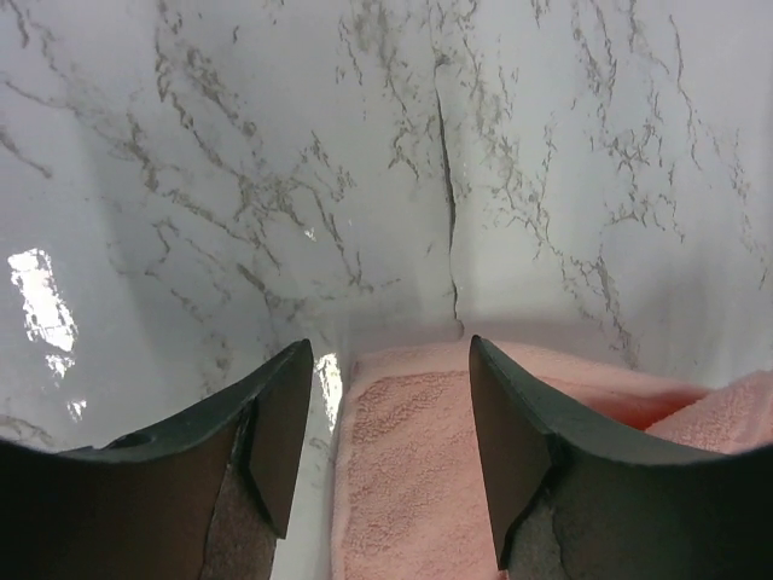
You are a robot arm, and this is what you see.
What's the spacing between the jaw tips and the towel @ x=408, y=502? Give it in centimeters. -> approximately 8.0 cm
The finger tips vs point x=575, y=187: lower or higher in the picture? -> lower
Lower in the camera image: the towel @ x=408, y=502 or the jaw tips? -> the towel @ x=408, y=502
